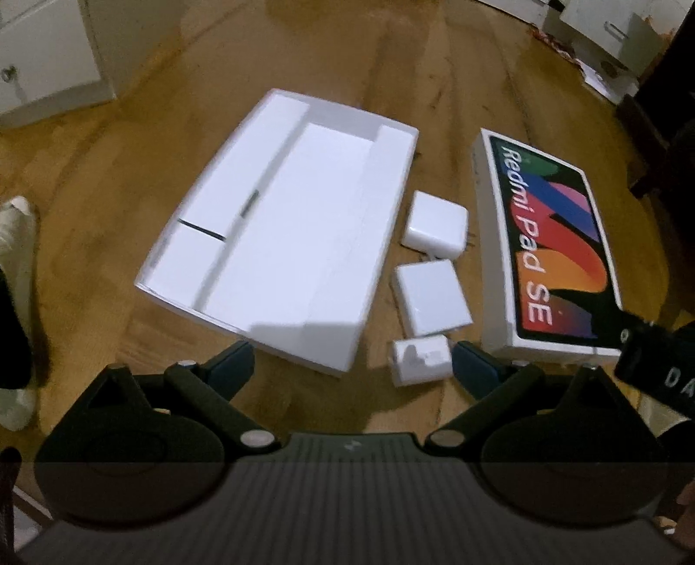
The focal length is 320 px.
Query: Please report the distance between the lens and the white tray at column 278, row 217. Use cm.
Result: 28.9 centimetres.
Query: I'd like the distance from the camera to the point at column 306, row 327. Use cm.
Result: 22.1 centimetres.
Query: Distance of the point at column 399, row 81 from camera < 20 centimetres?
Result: No.
